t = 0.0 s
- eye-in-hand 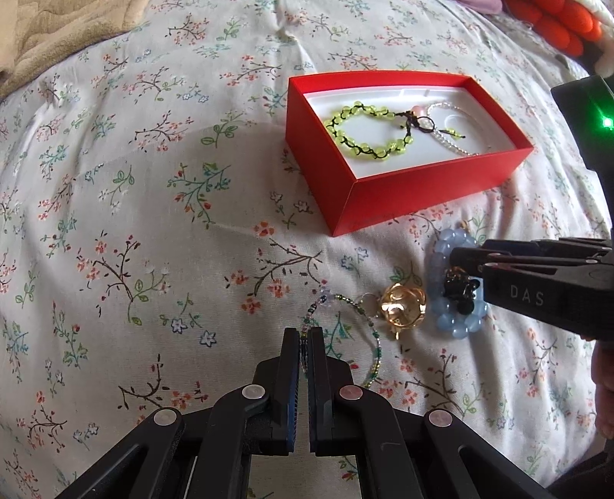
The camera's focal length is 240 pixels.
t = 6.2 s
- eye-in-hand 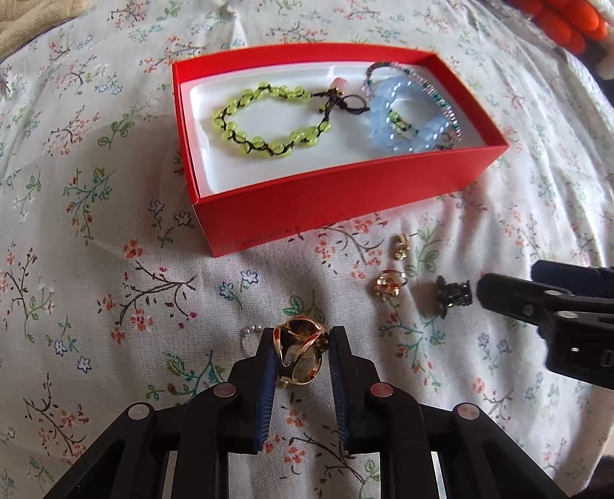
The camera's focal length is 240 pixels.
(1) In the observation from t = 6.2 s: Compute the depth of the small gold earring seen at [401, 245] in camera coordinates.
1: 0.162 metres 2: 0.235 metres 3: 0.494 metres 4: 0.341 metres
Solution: 1
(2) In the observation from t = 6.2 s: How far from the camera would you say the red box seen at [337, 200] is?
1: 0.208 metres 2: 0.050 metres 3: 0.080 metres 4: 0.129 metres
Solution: 4
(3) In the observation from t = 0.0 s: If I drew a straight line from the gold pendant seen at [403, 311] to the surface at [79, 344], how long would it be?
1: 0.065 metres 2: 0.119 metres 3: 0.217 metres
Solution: 3
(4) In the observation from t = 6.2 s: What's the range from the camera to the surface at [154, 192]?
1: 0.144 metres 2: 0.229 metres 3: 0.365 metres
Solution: 1
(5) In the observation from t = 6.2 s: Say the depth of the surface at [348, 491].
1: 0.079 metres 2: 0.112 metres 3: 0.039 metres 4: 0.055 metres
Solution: 2
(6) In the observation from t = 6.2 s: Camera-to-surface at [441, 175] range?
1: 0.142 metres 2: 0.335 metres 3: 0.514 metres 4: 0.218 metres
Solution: 1
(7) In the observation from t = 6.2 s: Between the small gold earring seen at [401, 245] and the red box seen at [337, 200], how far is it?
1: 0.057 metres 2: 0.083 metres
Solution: 1
